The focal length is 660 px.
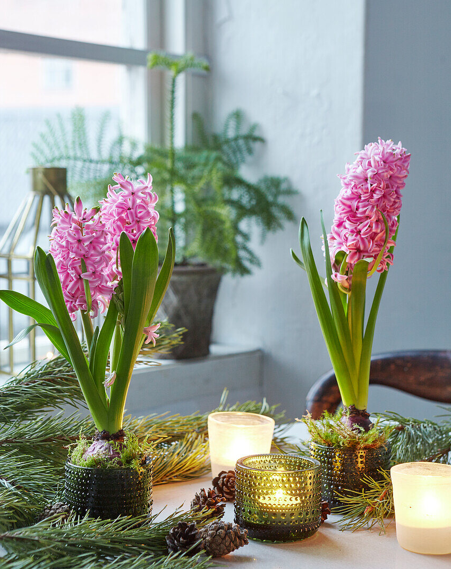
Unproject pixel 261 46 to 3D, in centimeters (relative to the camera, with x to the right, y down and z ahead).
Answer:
(9, -59, 162)

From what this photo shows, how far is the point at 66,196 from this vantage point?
116cm

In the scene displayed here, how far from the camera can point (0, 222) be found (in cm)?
146

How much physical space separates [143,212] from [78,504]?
0.78ft

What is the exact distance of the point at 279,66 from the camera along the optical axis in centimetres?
159

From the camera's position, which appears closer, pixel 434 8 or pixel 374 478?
pixel 374 478

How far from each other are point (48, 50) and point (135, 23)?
1.02 feet

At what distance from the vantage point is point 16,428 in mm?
627

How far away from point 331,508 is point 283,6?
1.31 meters

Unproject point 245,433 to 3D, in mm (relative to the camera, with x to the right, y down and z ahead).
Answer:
(19, 142, 628)

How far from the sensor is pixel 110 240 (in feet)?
1.78

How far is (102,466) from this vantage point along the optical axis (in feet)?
1.72

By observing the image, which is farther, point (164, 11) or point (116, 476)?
point (164, 11)

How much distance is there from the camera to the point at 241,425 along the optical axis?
633mm

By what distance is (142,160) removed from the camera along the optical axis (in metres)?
1.49

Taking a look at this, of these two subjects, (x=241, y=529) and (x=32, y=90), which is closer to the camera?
(x=241, y=529)

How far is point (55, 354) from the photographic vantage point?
3.66 feet

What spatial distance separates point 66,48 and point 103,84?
0.16 meters

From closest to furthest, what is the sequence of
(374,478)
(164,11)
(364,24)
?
(374,478), (364,24), (164,11)

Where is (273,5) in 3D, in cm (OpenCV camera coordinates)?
(12, -68, 159)

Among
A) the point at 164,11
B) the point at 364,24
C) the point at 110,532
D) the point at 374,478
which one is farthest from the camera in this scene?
the point at 164,11

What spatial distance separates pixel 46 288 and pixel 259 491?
0.23 meters

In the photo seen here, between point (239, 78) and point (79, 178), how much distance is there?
512 millimetres
